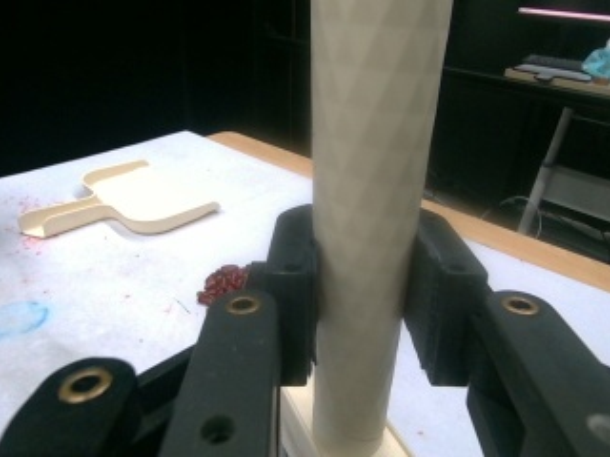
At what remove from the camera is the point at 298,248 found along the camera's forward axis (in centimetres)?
8.4

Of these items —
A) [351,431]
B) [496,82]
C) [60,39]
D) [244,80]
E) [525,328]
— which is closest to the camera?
[525,328]

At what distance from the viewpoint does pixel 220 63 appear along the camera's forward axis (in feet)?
5.183

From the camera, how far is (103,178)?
22.71 inches

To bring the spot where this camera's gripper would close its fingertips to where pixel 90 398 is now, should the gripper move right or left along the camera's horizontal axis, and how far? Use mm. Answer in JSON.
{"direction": "left", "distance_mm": 42}

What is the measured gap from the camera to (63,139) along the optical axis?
4.075ft

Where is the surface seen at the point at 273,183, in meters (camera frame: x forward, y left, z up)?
(0.588, 0.044, 0.063)

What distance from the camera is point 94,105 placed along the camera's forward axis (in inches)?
50.37

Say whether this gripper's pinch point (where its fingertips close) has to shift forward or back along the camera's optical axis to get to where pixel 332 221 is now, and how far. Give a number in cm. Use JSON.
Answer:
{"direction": "back", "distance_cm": 3.0}

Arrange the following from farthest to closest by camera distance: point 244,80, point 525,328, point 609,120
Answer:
point 244,80
point 609,120
point 525,328

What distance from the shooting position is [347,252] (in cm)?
8.3

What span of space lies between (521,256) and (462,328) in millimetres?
471

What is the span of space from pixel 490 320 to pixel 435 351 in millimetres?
15

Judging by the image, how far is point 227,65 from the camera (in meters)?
1.606

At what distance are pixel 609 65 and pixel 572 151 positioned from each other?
1.434 feet

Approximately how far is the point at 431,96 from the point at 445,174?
2.032 metres

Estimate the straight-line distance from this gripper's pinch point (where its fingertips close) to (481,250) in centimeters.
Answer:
39.6

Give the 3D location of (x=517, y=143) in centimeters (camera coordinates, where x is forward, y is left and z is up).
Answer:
(160.5, -84.5, 33.8)

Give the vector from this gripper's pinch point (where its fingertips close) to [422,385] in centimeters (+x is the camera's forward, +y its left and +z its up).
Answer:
(19.0, -7.3, -11.0)

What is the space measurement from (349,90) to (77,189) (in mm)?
565

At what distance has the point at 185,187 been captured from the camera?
22.33 inches

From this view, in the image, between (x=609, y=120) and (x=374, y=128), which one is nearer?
(x=374, y=128)

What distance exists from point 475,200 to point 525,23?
0.734 m

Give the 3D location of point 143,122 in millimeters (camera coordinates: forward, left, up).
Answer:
(1426, 544, 359)

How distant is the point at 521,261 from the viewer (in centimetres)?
44.3

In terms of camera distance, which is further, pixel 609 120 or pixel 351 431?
pixel 609 120
